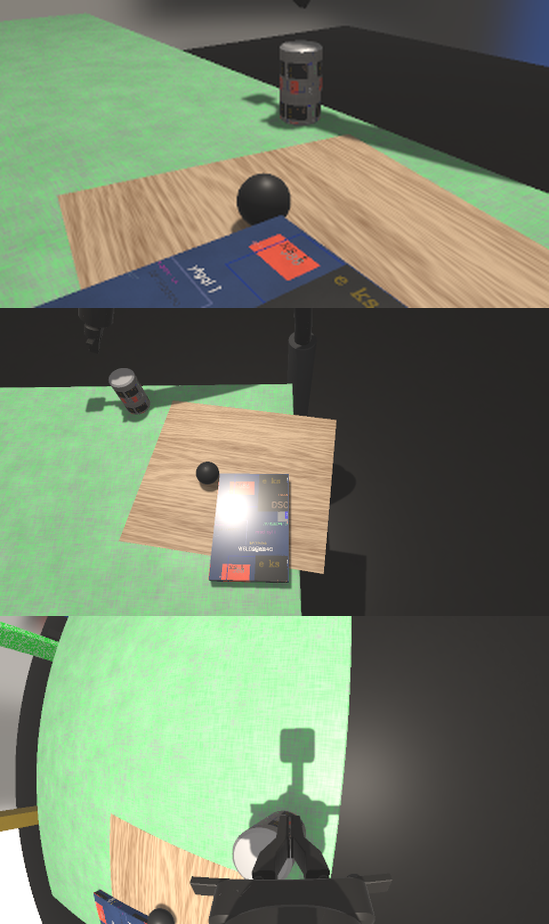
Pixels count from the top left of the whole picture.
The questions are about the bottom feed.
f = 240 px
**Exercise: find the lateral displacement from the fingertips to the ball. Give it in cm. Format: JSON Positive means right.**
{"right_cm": -24.7}

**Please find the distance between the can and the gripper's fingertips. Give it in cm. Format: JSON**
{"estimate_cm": 7.3}

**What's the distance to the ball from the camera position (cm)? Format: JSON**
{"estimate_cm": 37.0}

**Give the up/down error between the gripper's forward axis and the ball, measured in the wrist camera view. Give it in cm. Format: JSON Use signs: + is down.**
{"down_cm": 28.9}

